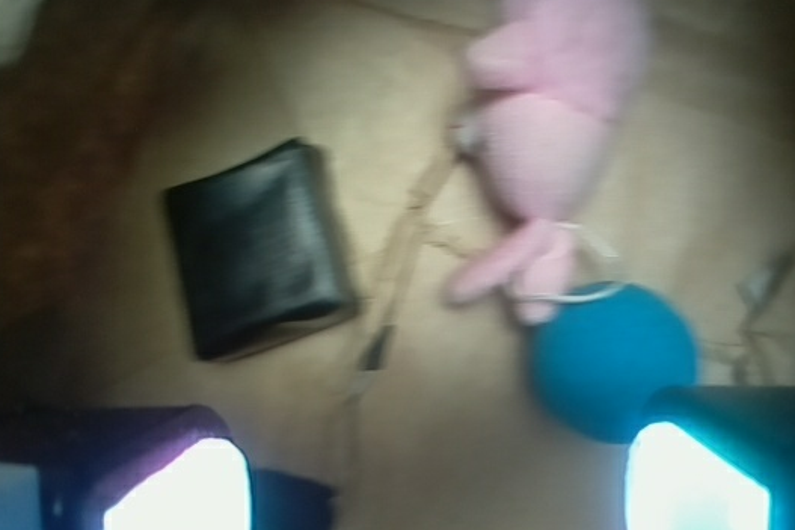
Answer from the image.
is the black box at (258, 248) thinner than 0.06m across yes
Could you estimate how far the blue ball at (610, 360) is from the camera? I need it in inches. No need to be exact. The camera is 5in from the blue ball at (610, 360).
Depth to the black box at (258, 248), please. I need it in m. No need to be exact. Looks like 0.13m.
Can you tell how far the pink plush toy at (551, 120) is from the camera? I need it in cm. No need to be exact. Looks like 12cm.
